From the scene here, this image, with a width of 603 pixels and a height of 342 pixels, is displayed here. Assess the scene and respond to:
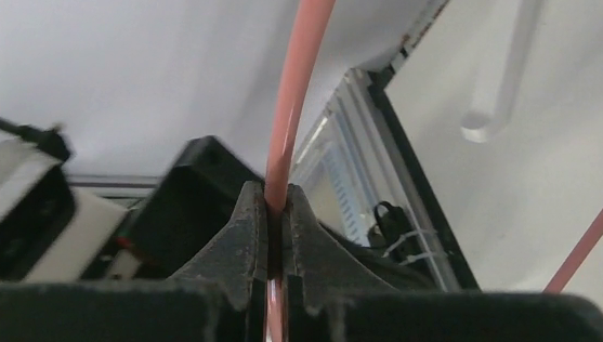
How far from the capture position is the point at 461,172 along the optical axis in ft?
1.546

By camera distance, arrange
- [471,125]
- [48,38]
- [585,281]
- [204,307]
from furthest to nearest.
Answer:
[48,38], [471,125], [585,281], [204,307]

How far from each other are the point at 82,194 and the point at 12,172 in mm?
37

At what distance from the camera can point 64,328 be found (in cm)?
3.2

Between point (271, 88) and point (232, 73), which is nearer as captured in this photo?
point (232, 73)

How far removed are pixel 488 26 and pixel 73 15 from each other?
0.428 meters

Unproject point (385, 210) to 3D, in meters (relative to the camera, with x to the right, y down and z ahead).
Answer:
(0.099, 0.046, 0.560)

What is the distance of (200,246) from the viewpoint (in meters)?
0.214

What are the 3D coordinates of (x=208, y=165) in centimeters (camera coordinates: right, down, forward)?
(-4.2, -0.3, 21.0)

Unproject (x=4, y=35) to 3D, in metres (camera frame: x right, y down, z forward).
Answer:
(-0.323, -0.147, 0.481)

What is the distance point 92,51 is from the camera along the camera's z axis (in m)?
0.526

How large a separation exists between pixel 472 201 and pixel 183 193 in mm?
328

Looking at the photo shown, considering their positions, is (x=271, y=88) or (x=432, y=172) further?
(x=271, y=88)

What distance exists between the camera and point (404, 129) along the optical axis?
548 millimetres

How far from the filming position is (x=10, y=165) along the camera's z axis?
0.158 meters

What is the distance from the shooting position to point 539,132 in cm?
39.4

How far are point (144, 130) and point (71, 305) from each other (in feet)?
2.184

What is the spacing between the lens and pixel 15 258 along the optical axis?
0.541 feet

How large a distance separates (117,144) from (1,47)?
0.700 feet

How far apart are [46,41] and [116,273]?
0.415 m

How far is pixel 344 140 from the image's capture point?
0.657m

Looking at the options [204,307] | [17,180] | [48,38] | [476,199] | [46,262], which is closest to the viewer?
[204,307]

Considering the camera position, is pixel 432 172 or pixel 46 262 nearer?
pixel 46 262
